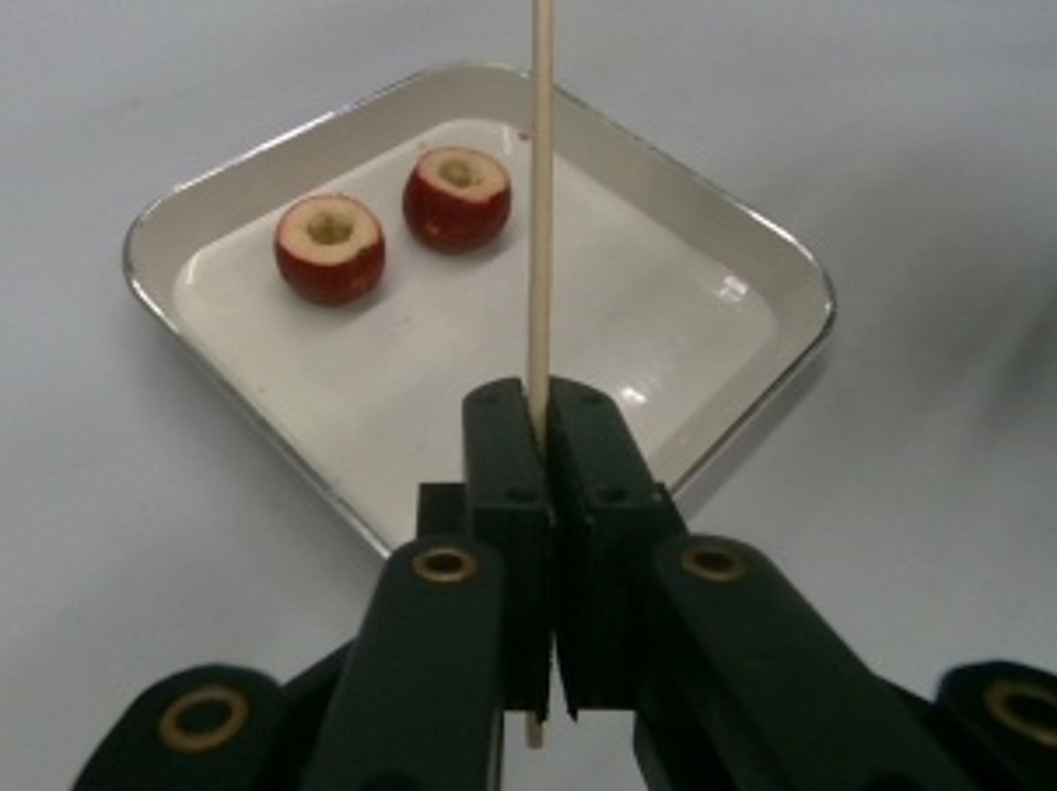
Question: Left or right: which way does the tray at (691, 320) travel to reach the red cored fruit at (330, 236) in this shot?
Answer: left

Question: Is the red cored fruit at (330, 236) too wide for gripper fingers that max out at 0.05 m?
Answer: no

